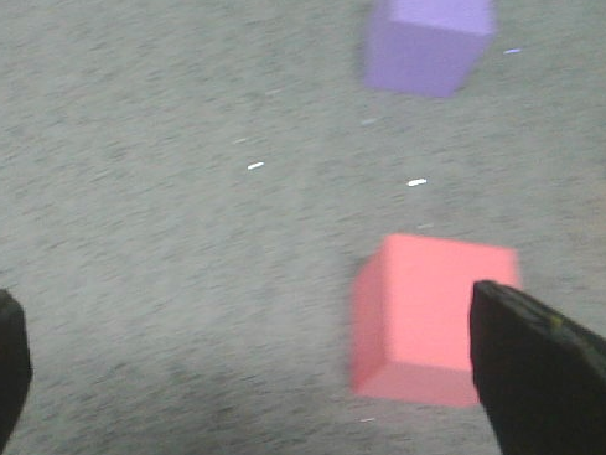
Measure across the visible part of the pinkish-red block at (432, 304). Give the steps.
Actual size ≈ 8.1 cm
Opposite edges: (420, 402), (441, 238)
Size in pixels = sqrt((441 - 420)^2 + (402 - 238)^2) = 165 px
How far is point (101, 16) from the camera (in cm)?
42.0
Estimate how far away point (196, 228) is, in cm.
34.3
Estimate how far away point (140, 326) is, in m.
0.310
